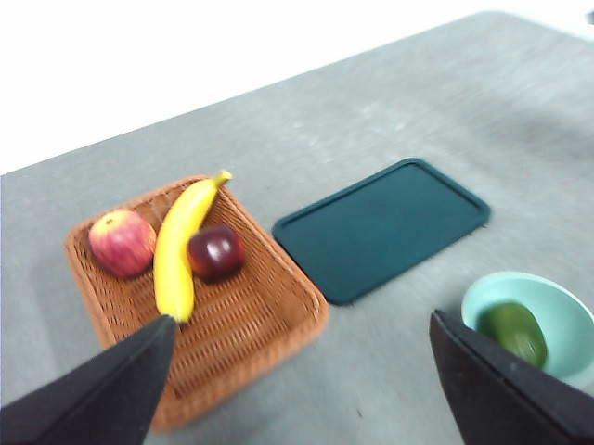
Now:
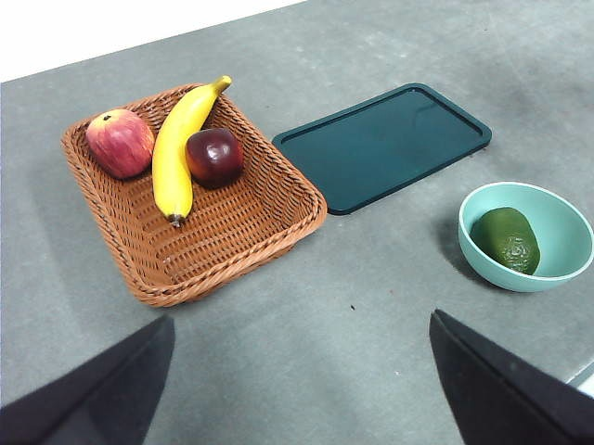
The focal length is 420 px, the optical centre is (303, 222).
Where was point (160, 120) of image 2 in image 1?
[161, 214]
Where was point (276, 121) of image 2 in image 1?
[276, 204]
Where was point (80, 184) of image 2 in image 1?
[81, 290]
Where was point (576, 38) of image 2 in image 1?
[570, 99]
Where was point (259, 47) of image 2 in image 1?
[258, 125]
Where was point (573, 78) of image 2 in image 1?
[569, 144]
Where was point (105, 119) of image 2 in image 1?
[107, 223]
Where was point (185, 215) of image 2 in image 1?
[186, 319]
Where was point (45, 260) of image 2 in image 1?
[47, 368]
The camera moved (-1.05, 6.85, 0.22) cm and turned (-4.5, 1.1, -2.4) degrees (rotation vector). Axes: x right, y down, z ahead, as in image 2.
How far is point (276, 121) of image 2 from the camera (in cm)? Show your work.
In image 1: (276, 204)
Lens distortion: small
With the camera's turn undone = (276, 204) rotated by (4.5, -1.1, 2.4) degrees = (269, 169)
Parallax in y = 169 - 121 = 48 px
Pixels from centre = 169 - 222 = -53 px
Depth = (focal length × move down - pixels from centre × move ahead) / parallax = (420 × 6.85 - (-53) × 0.22) / 48 = (2877 - (-11.66)) / 48 = 2888.66 / 48 = 60.2 cm
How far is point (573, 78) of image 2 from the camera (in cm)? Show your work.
In image 1: (569, 144)
Lens distortion: small
With the camera's turn undone = (569, 144) rotated by (4.5, -1.1, 2.4) degrees = (566, 122)
Parallax in y = 122 - 78 = 44 px
Pixels from centre = 122 - 222 = -100 px
Depth = (focal length × move down - pixels from centre × move ahead) / parallax = (420 × 6.85 - (-100) × 0.22) / 44 = (2877 - (-22)) / 44 = 2899 / 44 = 65.9 cm
